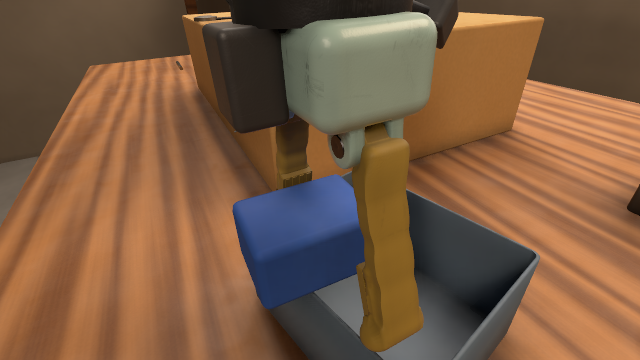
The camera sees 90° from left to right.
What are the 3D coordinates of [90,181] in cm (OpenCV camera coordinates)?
(-33.1, 0.2, 46.0)

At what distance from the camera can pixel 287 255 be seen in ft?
0.517

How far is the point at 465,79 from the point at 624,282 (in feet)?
0.968

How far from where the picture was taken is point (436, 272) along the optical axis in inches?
10.95

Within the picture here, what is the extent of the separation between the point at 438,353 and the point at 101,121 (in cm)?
75.0

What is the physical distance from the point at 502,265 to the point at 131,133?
64.3cm

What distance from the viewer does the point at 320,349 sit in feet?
0.665

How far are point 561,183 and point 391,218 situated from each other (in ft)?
1.344

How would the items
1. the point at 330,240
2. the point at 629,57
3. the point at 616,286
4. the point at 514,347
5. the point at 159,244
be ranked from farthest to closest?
the point at 629,57 > the point at 159,244 > the point at 616,286 > the point at 514,347 > the point at 330,240

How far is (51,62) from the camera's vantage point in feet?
6.665

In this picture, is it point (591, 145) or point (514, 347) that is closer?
point (514, 347)

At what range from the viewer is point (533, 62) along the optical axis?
6.972 feet

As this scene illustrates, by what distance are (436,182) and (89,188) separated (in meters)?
0.477

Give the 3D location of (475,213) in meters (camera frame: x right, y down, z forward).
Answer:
(0.180, 0.039, 0.368)

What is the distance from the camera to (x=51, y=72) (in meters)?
2.053

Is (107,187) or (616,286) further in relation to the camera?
(107,187)

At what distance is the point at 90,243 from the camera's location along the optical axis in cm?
34.6

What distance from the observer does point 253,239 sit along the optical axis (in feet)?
0.531

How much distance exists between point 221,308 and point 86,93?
888 mm

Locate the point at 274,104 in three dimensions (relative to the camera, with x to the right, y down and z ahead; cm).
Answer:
(-1.7, -2.8, 11.8)

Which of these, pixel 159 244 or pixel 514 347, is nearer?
pixel 514 347

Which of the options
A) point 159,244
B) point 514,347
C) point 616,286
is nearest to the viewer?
point 514,347

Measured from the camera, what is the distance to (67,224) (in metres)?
0.376
